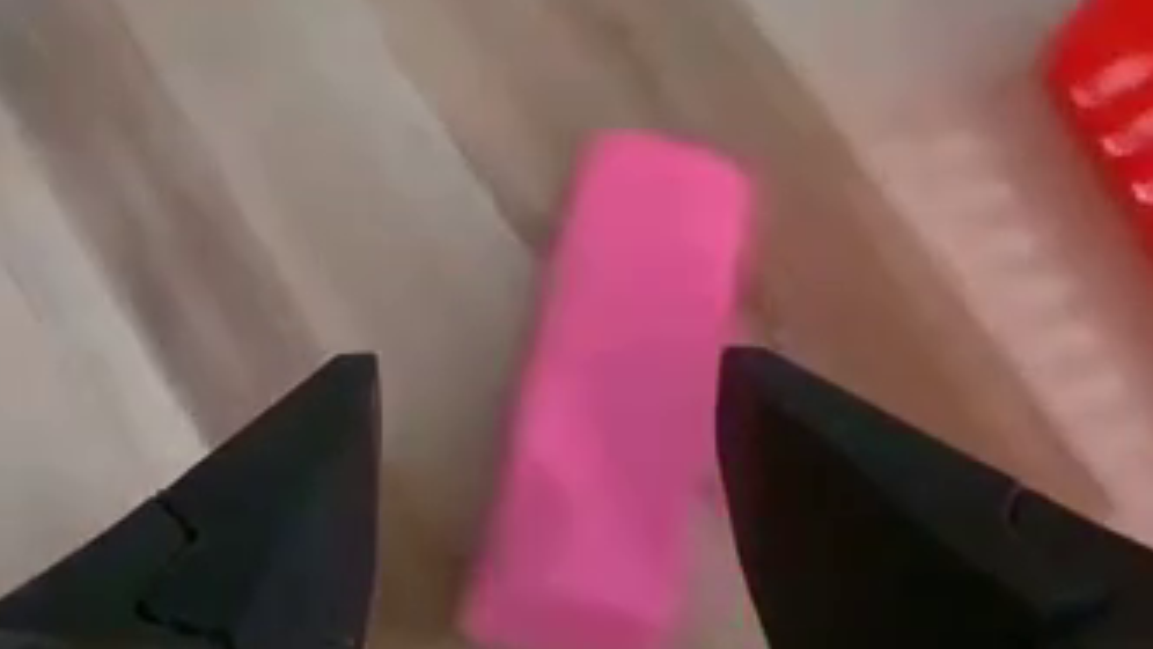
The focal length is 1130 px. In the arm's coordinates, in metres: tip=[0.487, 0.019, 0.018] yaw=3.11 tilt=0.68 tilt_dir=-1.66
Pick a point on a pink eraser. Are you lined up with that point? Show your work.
Pink eraser: at (612, 400)
Going straight down, the gripper lands at: (553, 409)
Offset right in the image ≈ 0.007 m
Offset up in the image ≈ 0.001 m
Image right, in the arm's axes = (cos(yaw), sin(yaw)) = (cos(3.11), sin(3.11)) = (-1.000, 0.032)
Image up, in the arm's axes = (-sin(yaw), cos(yaw)) = (-0.032, -1.000)
Move = offset right × image right + offset up × image up = 0.007 × (-1.000, 0.032) + 0.001 × (-0.032, -1.000) = (-0.007, -0.001) m
New position = tip + move = (0.487, 0.019) + (-0.007, -0.001) = (0.480, 0.018) m
Distance to move = √((-0.007)² + (-0.001)²) = 0.007 m
Lined up (within 0.02 m)? 0.007 < 0.02, so yes
